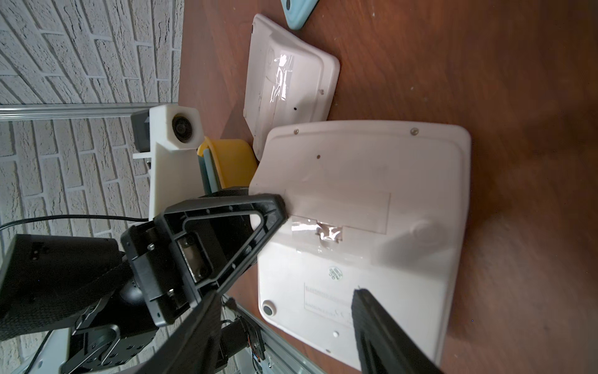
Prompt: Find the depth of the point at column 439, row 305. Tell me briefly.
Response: About 9.5 cm from the camera.

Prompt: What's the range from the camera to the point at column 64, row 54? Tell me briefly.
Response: Maybe 55.8 cm.

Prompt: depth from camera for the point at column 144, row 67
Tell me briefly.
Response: 67.8 cm or so.

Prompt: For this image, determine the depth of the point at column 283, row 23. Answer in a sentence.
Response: I'd estimate 20.0 cm.

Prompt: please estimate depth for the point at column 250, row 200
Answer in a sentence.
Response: I'd say 13.1 cm.

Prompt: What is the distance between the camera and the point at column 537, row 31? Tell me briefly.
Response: About 8.0 cm from the camera.

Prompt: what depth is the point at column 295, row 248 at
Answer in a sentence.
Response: It's 12.7 cm away.

